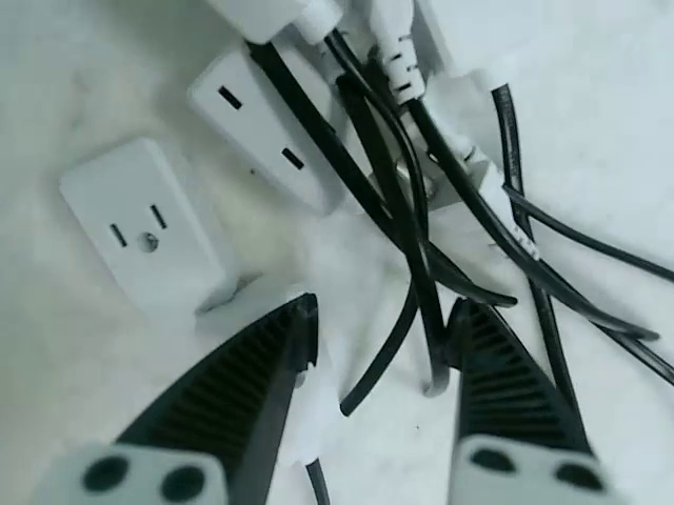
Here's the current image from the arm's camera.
Determine whether the white outlet socket is narrower than 6.5 centimeters. Yes
What is the maximum extent of the white outlet socket? 5.0 centimeters
Q: distance between the white outlet socket located at (142,225) and the bench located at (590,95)? 13.6 centimeters
